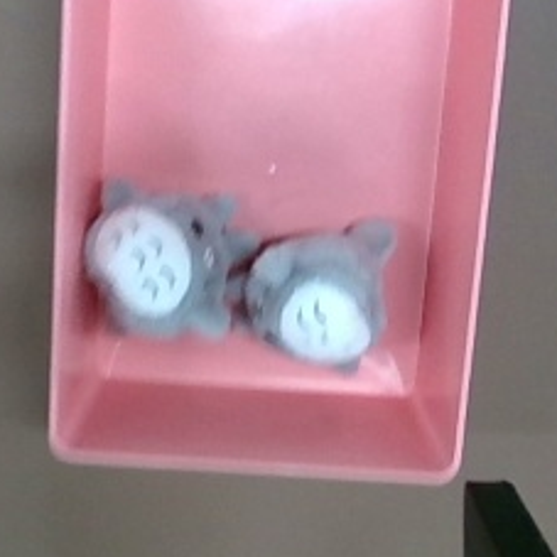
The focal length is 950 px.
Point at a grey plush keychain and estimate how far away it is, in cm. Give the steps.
Position in the image: (160, 253)
Edges: (84, 250), (229, 272)
Apparent size = sqrt((229 - 84)^2 + (272 - 250)^2) = 147 px
True size: about 9.1 cm
Depth = focal length * true size / apparent size = 950 * 9.1 / 147 = 58.8 cm
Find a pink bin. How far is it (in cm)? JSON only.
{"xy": [293, 62], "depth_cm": 61.2}
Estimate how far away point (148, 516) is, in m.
0.66
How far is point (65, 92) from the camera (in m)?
0.52
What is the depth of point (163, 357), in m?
0.65
